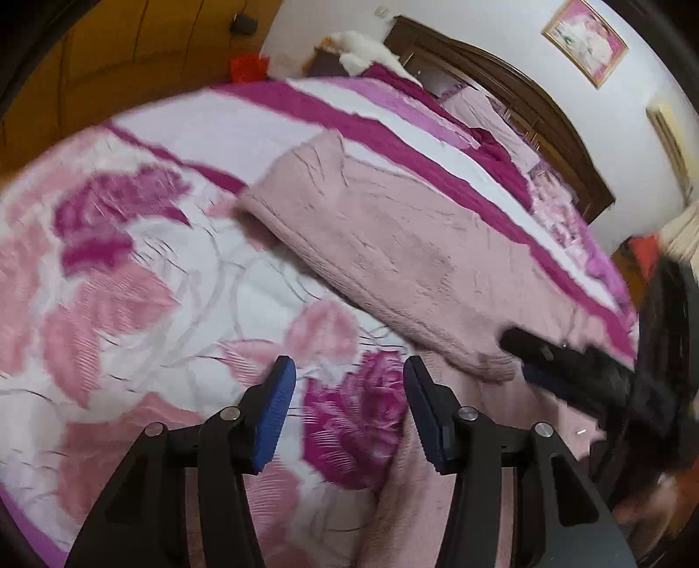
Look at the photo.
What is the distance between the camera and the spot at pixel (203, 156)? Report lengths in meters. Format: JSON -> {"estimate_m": 0.195}
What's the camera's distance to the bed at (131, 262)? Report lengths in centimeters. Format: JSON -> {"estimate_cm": 11.4}
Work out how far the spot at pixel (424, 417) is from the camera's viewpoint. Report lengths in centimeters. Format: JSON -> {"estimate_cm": 8.3}
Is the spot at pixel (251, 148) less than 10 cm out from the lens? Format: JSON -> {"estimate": false}
